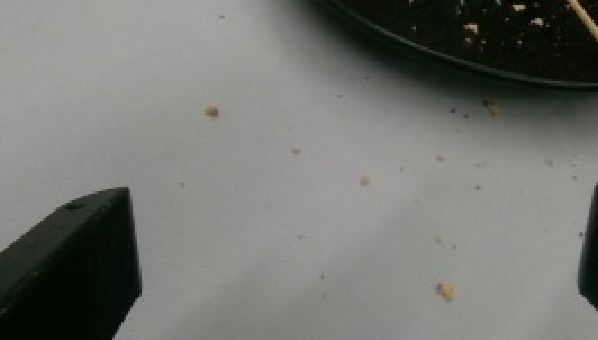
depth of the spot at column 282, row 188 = 151 millimetres
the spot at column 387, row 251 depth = 141 millimetres
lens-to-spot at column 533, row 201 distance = 152 millimetres
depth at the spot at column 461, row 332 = 129 millimetres
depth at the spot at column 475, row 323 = 130 millimetres
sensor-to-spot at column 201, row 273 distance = 136 millimetres
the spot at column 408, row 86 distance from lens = 176 millimetres
